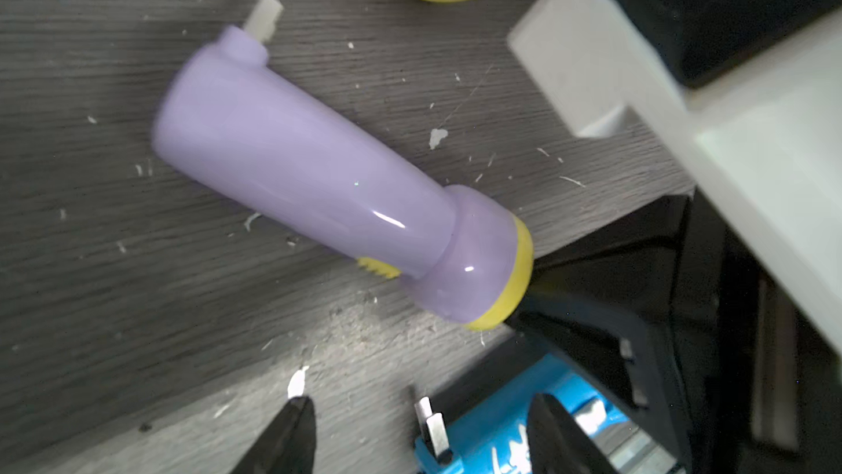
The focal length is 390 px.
Operator: How far is the purple flashlight displaced sideways from the gripper fingers? Answer in meters. No need to be exact.
Robot: left by 0.03 m
Operator: Would the gripper still be short of the purple flashlight after advancing 0.01 m in the direction it points?
Robot: yes
Operator: Identify whether the end effector should move up or down in the wrist image to point at the purple flashlight.
Robot: up
